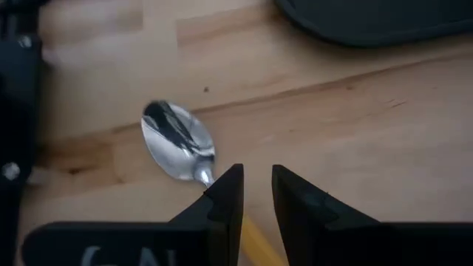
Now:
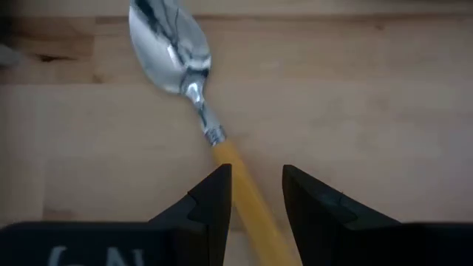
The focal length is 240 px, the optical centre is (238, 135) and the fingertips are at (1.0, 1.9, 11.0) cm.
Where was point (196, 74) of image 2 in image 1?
[205, 159]
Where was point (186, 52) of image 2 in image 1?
[193, 144]
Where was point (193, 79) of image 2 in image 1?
[203, 165]
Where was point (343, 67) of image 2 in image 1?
[330, 127]
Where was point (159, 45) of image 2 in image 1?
[170, 143]
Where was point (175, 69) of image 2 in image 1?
[186, 159]
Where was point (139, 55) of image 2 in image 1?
[153, 153]
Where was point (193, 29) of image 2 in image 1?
[197, 126]
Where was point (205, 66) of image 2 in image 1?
[211, 151]
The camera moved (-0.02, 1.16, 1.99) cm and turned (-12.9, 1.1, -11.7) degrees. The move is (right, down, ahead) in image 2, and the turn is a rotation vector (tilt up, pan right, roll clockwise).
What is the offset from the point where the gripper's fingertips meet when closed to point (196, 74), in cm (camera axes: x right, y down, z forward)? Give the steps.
Match in image 1: (205, 159)
Lens distortion: small
With the camera's turn undone = (205, 159) rotated by (12.9, -1.1, 11.7) degrees = (201, 97)
Parallax in y = 97 - 74 = 23 px
Pixels from centre = 97 - 135 = -38 px
Depth = (focal length * move down - pixels from centre * move ahead) / parallax = (240 * 1.16 - (-38) * 1.99) / 23 = (278.4 - (-75.62)) / 23 = 354.02 / 23 = 15.4 cm
Right of the camera = (x - centre x) * depth / focal length = (196 - 238) * 15.4 / 240 = -2.7 cm
Down from the camera = (y - centre y) * depth / focal length = (74 - 135) * 15.4 / 240 = -3.9 cm
Offset = (right, down, depth) - fingertips = (-2.7, -3.9, 15.4) - (1.0, 1.9, 11.0) = (-3.7, -5.8, 4.4) cm
Between the fingers? no
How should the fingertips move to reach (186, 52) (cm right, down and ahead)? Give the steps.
Match in image 1: (193, 144)
Lens distortion: small
With the camera's turn undone = (193, 144) rotated by (12.9, -1.1, 11.7) degrees = (192, 80)
Parallax in y = 80 - 52 = 28 px
Pixels from centre = 80 - 135 = -55 px
Depth = (focal length * move down - pixels from centre * move ahead) / parallax = (240 * 1.16 - (-55) * 1.99) / 28 = (278.4 - (-109.45)) / 28 = 387.85 / 28 = 13.9 cm
Right of the camera = (x - centre x) * depth / focal length = (186 - 238) * 13.9 / 240 = -3.0 cm
Down from the camera = (y - centre y) * depth / focal length = (52 - 135) * 13.9 / 240 = -4.8 cm
Offset = (right, down, depth) - fingertips = (-3.0, -4.8, 13.9) - (1.0, 1.9, 11.0) = (-4.0, -6.7, 2.9) cm
Between the fingers? no
